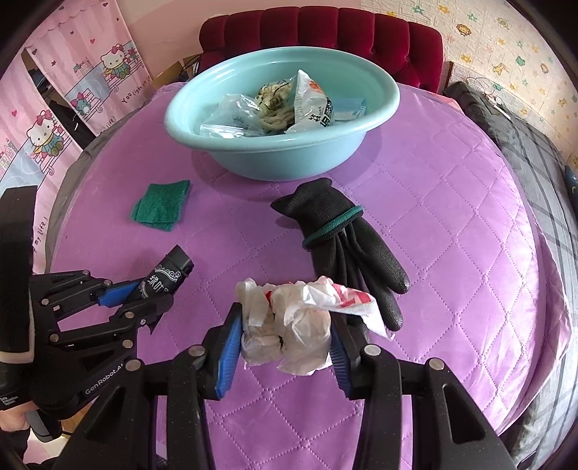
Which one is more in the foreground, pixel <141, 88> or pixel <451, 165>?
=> pixel <451, 165>
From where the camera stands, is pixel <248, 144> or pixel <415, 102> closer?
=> pixel <248, 144>
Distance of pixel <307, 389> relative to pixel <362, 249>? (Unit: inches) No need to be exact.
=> around 5 inches
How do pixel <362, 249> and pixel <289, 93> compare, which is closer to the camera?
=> pixel <362, 249>
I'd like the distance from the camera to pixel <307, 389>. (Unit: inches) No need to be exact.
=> around 6 inches
